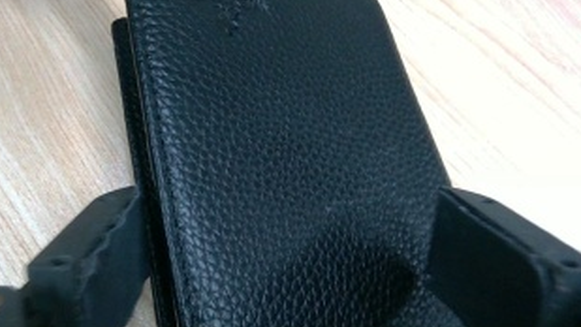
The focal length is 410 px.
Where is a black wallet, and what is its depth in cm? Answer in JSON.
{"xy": [290, 175], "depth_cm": 9.2}
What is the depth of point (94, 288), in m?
0.06
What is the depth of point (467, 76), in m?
0.17
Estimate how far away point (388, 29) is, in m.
0.13
